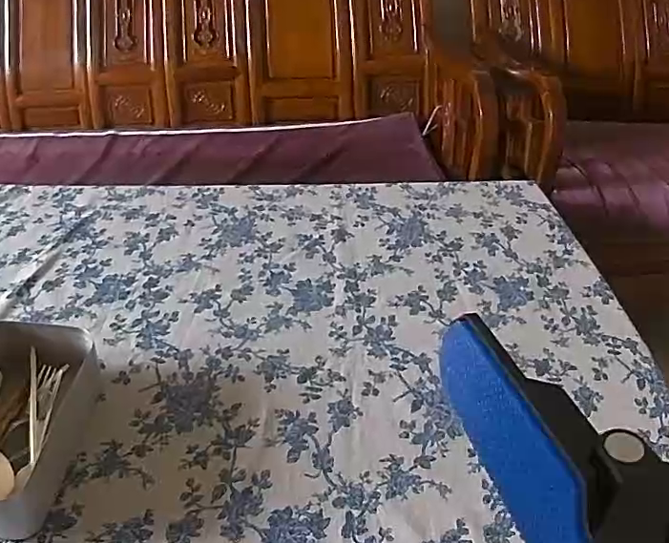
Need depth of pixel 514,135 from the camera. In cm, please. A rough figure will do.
114cm
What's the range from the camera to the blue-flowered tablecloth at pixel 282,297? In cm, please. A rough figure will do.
65cm
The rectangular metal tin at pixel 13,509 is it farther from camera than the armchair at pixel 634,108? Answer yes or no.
no
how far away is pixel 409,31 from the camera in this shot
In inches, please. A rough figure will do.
55in
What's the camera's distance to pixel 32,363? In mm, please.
498mm
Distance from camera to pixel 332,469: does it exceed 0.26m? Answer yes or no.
yes
